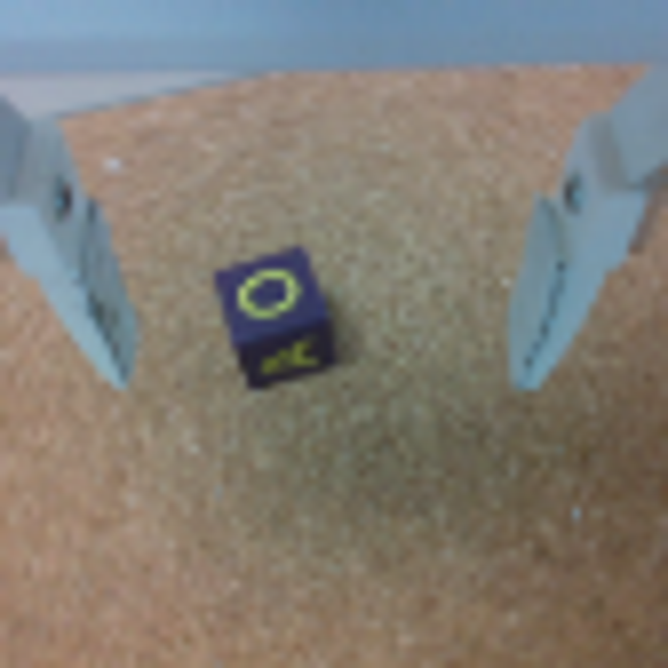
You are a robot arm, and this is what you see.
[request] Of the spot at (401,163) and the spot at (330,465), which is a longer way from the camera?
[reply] The spot at (401,163).
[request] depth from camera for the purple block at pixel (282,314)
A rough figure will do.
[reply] ~29 cm.
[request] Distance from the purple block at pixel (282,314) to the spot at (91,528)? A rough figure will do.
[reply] ~10 cm.
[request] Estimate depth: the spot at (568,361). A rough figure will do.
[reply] ~31 cm.
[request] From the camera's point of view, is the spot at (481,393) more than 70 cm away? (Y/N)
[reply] N.
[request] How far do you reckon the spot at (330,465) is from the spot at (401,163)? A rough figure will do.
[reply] ~15 cm.
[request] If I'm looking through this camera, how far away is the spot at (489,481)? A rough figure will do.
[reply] ~29 cm.
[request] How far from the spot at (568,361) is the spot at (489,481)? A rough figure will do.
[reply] ~6 cm.
